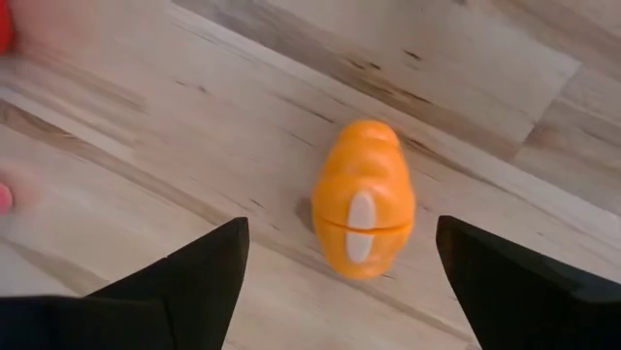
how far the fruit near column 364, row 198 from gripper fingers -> 1.6 cm
